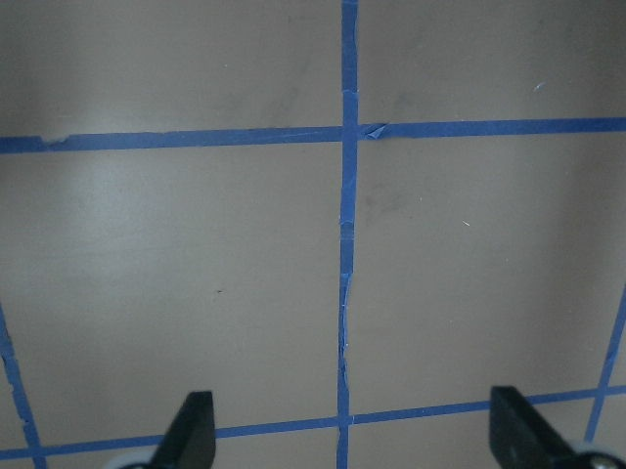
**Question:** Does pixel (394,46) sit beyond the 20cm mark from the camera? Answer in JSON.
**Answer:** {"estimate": true}

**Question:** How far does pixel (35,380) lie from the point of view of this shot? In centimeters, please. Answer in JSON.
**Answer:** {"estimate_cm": 32.9}

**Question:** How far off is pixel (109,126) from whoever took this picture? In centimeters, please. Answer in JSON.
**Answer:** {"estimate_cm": 27.4}

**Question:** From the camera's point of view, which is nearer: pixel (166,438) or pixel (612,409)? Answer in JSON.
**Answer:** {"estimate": "pixel (166,438)"}

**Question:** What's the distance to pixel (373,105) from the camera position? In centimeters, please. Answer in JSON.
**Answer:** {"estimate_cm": 29.0}

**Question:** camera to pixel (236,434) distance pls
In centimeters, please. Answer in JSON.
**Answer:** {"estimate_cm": 37.0}

